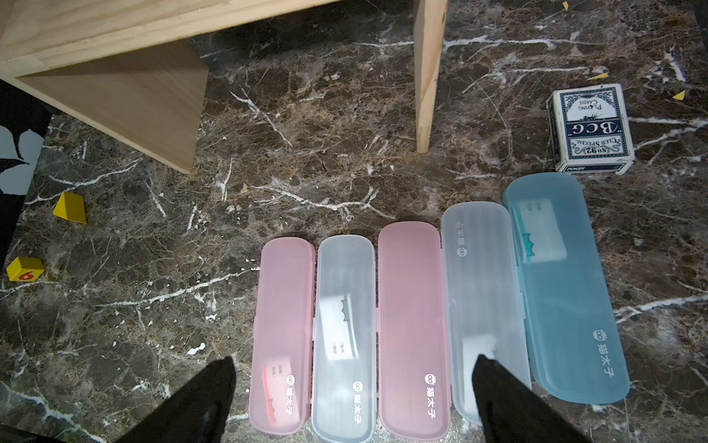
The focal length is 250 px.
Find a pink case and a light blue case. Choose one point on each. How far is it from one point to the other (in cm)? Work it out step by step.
Pink case: at (281, 368), depth ≈ 30.9 cm
Light blue case: at (579, 366), depth ≈ 23.9 cm
Difference across the image ≈ 30.9 cm
Depth difference = 30.9 - 23.9 = 7.0 cm
Total distance = √(difference across the image² + depth difference²) = √(30.9² + 7.0²) = 31.7 cm
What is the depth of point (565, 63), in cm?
32.0
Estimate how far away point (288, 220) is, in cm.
36.5
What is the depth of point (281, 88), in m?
0.42
